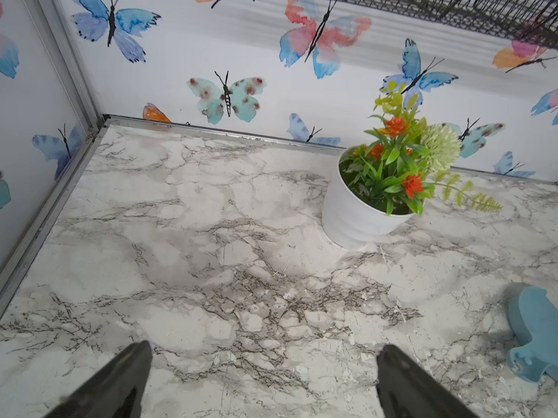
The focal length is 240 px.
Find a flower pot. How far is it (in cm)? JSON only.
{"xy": [358, 213], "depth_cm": 31.7}
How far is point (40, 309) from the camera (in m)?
0.288
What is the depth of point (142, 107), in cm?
50.4
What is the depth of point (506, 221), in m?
0.499
